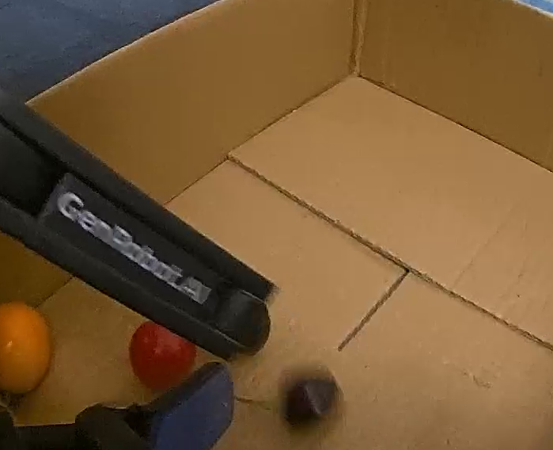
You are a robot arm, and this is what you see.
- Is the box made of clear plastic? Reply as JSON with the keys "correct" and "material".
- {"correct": false, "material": "cardboard"}
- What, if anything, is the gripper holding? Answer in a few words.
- Nothing that can be seen.
- Range to the blurred dark tomato at (312, 395)? Use centimetres.
- Around 25 centimeters.
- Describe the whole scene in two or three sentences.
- A black gripper arm with white lettering reaches from the left into an open cardboard box. On the box's floor are a few small roundish things: an orange one, a red one and a blurred dark one. A dark blue surface shows outside the box at the top left.
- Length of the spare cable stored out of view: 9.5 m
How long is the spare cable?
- The spare cable is 9.5 m long.
